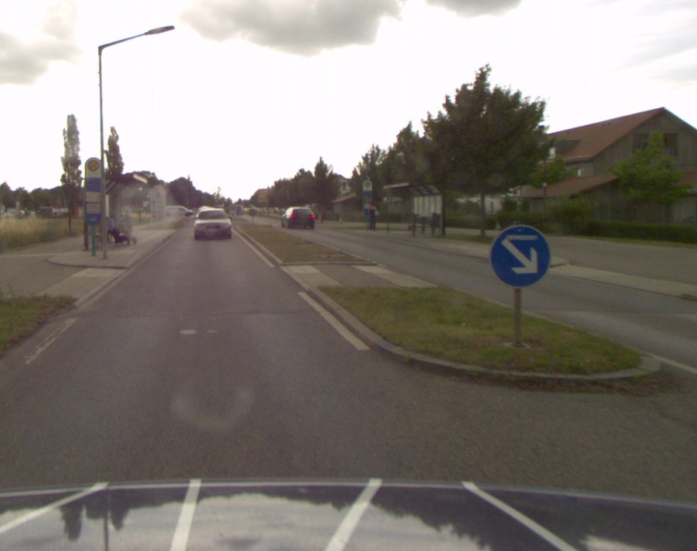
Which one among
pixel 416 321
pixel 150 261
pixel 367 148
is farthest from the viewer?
pixel 367 148

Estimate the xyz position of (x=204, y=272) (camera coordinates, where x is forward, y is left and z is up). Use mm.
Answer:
(13082, 3659, 28)

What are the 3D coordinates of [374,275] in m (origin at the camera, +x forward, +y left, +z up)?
(13.24, -0.45, 0.02)

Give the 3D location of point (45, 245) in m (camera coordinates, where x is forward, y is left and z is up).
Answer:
(20.07, 12.71, 1.09)

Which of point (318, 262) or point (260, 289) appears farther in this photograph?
point (318, 262)

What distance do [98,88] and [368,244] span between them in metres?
13.9

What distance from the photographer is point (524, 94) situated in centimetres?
2412

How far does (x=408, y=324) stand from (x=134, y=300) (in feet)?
15.3

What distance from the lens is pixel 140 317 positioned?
25.1ft

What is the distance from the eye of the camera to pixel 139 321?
24.2 ft

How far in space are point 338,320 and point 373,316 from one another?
606 mm

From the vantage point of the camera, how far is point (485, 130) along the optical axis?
869 inches

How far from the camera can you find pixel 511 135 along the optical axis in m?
23.1

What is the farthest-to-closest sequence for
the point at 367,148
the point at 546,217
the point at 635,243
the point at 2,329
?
the point at 367,148
the point at 546,217
the point at 635,243
the point at 2,329

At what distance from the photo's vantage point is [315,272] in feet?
43.3

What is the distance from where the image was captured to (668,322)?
9.60 m

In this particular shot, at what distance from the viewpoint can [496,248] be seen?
22200mm

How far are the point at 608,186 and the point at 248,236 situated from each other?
63.5 feet

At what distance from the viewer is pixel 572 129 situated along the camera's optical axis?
6591 cm

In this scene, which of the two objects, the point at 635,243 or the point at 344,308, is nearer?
the point at 344,308

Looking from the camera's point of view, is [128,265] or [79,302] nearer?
[79,302]

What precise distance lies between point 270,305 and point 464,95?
1772cm

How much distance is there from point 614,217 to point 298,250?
826 inches
